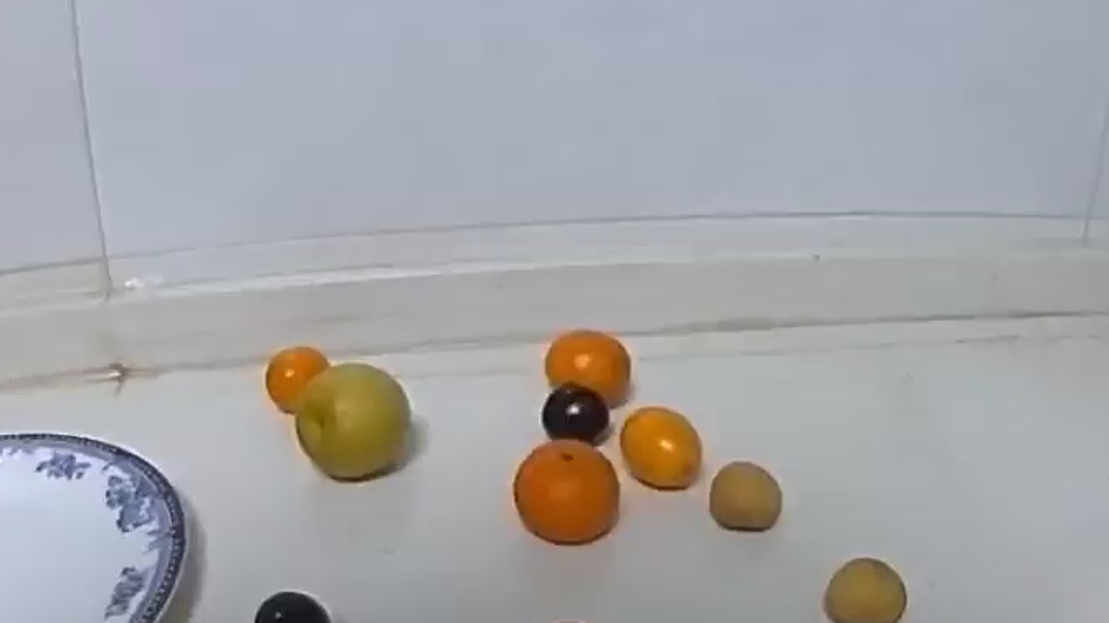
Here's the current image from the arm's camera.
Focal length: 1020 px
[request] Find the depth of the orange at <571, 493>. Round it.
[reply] ~0.38 metres.
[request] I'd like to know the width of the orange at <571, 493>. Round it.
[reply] ~0.04 metres.
